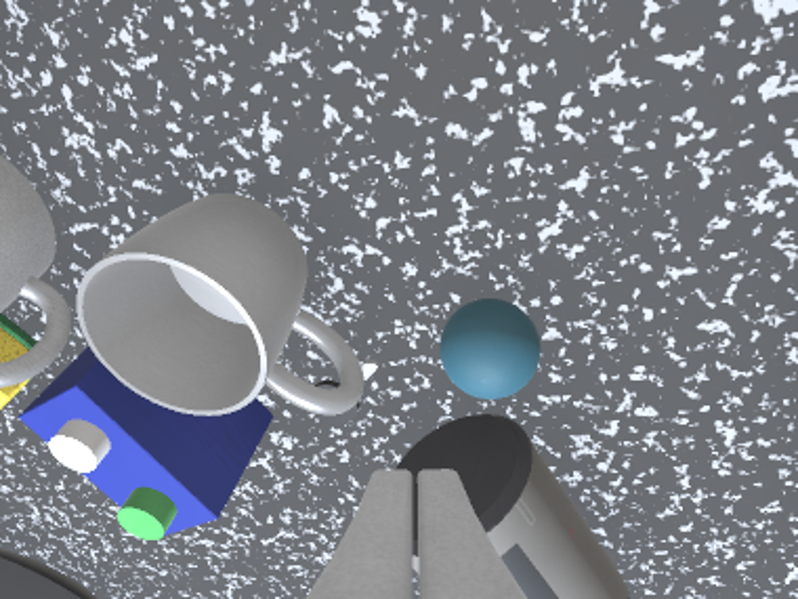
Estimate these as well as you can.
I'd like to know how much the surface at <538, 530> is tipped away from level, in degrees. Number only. 60
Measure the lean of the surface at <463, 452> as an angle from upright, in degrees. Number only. 0
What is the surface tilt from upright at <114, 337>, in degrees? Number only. 1
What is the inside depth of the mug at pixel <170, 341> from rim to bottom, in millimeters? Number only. 51
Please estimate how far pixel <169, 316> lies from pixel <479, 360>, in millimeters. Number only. 138
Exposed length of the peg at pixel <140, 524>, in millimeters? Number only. 11
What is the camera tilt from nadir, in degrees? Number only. 37
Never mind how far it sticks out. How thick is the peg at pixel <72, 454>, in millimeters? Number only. 21
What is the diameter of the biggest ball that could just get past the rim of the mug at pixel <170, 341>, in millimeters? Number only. 69
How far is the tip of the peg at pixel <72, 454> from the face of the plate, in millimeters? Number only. 10
